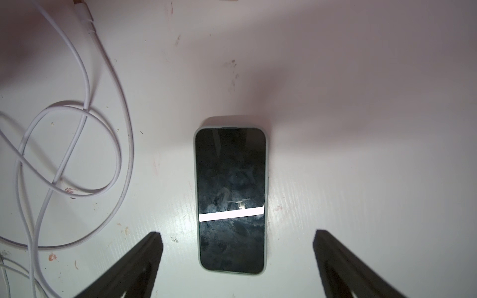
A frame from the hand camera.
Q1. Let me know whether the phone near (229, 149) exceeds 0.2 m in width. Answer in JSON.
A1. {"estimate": false}

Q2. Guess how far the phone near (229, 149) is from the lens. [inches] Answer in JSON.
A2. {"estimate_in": 6.6}

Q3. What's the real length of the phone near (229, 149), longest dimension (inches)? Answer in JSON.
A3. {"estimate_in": 5.8}

